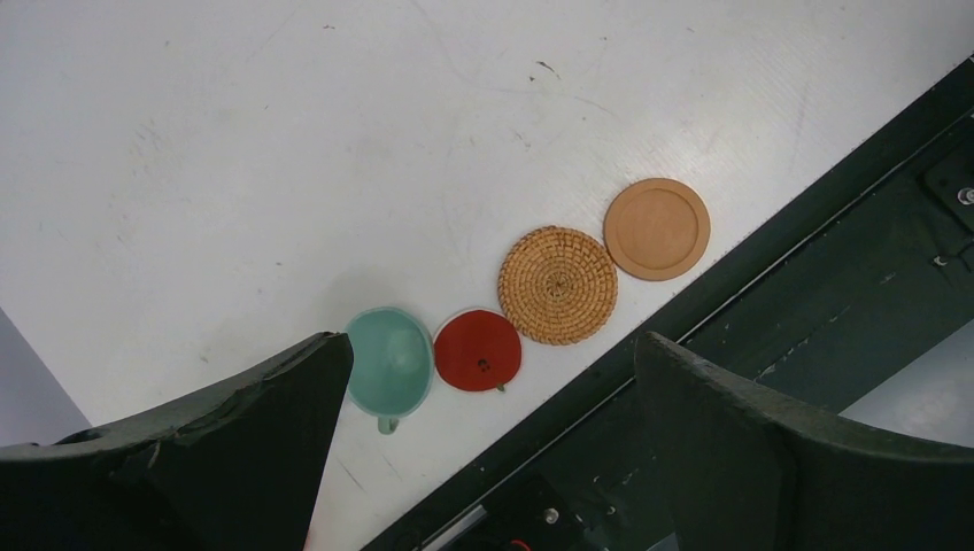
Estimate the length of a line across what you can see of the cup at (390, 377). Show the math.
Physical size ≈ 11.2 cm
Edge pixels: (389, 306), (392, 432)
Apparent size = √((392 − 389)² + (432 − 306)²) = 126 px
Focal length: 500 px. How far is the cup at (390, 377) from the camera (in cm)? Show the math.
Distance from the camera = focal length × physical size ÷ apparent size = 500 × 11.2 ÷ 126 = 44.4 cm
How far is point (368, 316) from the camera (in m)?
0.434
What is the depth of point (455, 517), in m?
0.496
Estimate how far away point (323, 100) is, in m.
0.485
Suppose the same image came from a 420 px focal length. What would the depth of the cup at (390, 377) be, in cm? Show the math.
Distance from the camera = focal length × physical size ÷ apparent size = 420 × 11.2 ÷ 126 = 37.3 cm
